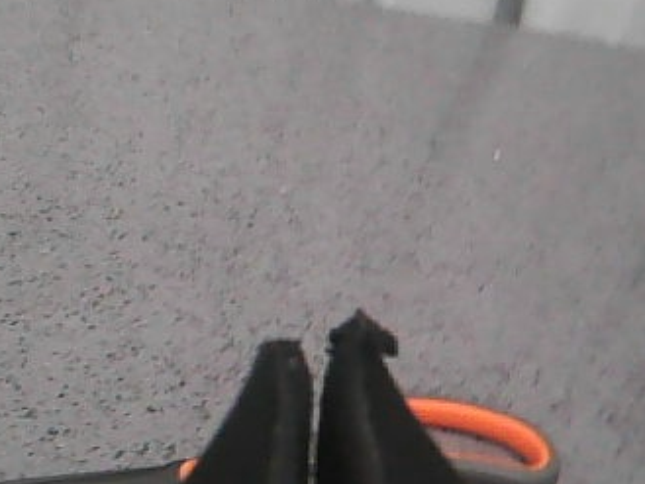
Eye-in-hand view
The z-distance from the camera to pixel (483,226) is 46.4 centimeters.
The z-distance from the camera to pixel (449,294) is 41.4 centimeters.
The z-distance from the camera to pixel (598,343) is 41.0 centimeters.
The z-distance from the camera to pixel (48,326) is 34.3 centimeters.
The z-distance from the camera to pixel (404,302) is 40.1 centimeters.
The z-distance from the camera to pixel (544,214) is 48.5 centimeters.
